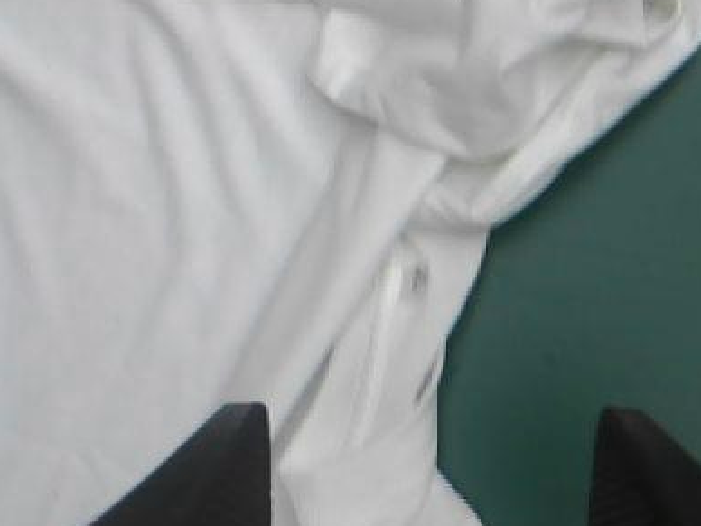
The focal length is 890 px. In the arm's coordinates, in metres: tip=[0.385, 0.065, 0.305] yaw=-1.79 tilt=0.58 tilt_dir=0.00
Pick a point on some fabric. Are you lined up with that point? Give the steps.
Fabric: pixel (199, 122)
Spot straight below the gripper: (499, 438)
Gap right in the image ≈ -0.123 m
Gap up in the image ≈ 0.124 m
Image right, in the arm's axes = (cos(yaw), sin(yaw)) = (cos(-1.79), sin(-1.79)) = (-0.217, -0.976)
Image up, in the arm's axes = (-sin(yaw), cos(yaw)) = (0.976, -0.217)
Move = gap right × image right + gap up × image up = -0.123 × (-0.217, -0.976) + 0.124 × (0.976, -0.217) = (0.148, 0.093) m
Goal = tip + move = (0.385, 0.065) + (0.148, 0.093) = (0.533, 0.158) m
Distance to move = √(0.148² + 0.093²) = 0.175 m
Lined up (within 0.02 m)? 0.175 ≥ 0.02, so no
